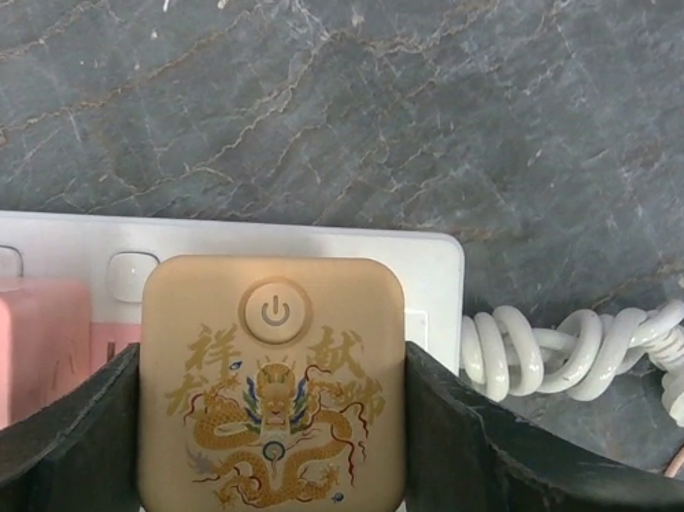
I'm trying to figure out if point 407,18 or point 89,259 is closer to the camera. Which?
point 89,259
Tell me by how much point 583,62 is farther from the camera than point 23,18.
0.031 m
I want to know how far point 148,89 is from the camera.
0.207 m
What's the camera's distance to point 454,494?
0.099 m
